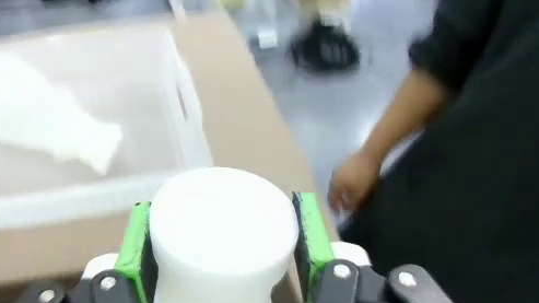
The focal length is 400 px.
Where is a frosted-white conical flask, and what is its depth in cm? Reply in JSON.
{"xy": [223, 225], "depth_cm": 12.7}
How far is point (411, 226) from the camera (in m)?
0.438
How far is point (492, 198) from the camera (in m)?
0.312
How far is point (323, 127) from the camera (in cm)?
170.2
